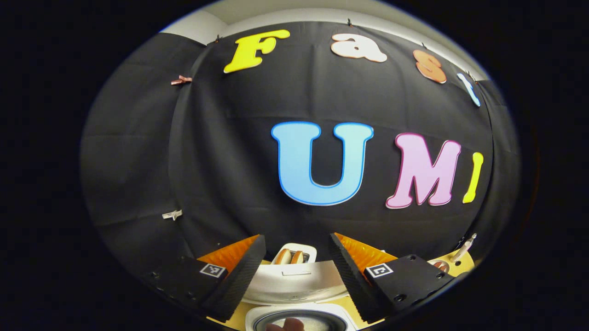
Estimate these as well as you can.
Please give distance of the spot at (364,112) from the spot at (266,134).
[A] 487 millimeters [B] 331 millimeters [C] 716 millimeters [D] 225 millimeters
[B]
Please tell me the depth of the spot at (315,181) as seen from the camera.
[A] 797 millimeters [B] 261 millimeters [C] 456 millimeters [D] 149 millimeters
[C]
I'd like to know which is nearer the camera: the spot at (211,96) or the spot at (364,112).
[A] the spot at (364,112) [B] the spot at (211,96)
[A]
